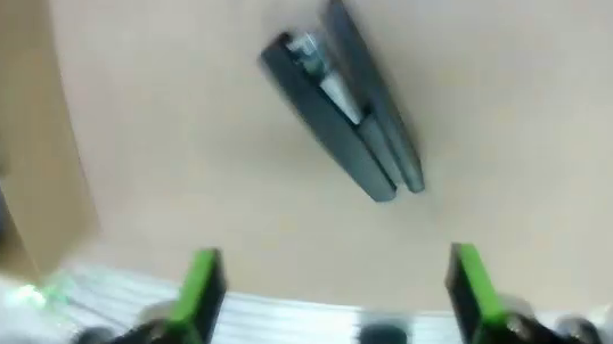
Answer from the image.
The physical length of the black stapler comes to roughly 4.2 inches.
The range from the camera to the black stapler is 8.5 inches.
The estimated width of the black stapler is 1.9 inches.
